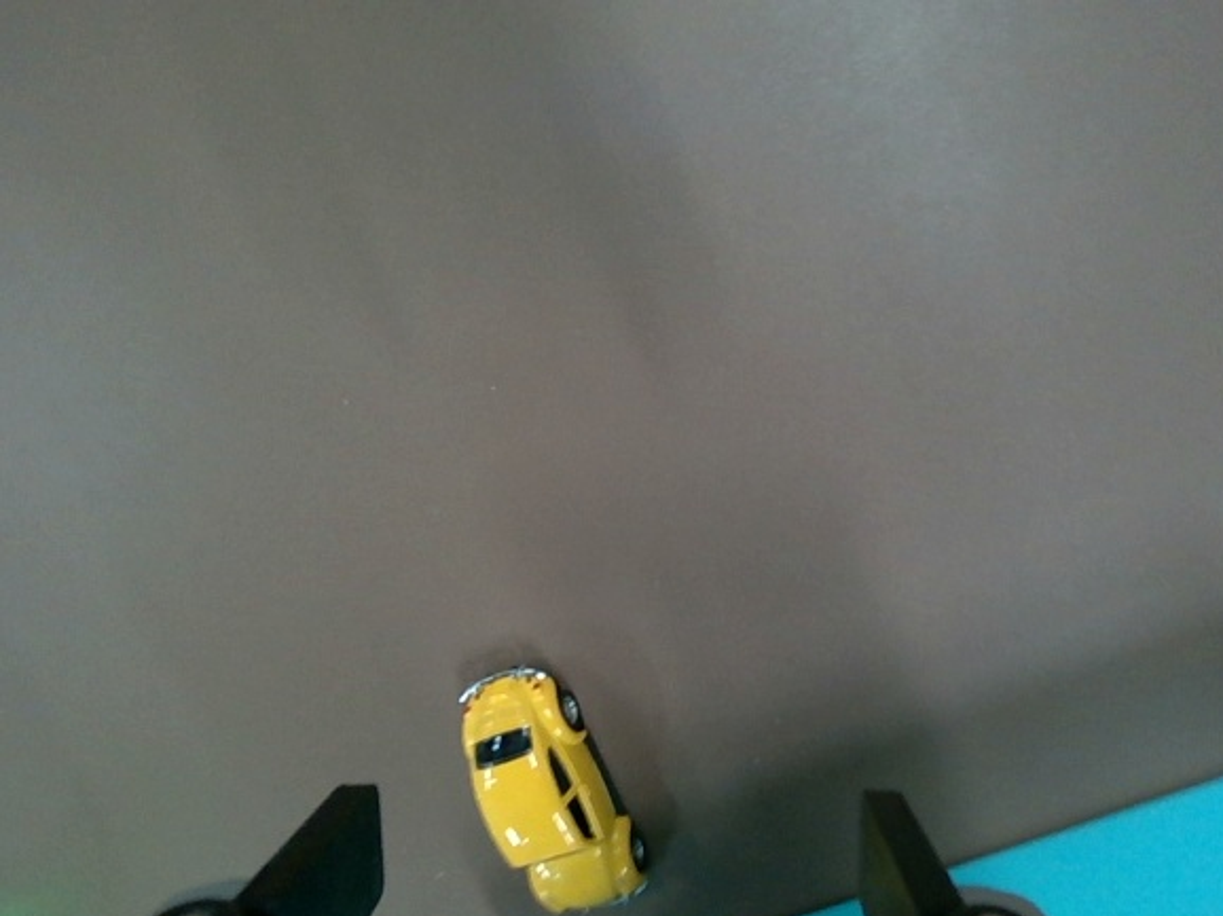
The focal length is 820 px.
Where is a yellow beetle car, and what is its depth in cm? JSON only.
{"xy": [549, 788], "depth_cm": 31.9}
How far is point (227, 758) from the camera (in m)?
0.388
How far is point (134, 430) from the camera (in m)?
0.357
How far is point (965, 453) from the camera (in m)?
0.302
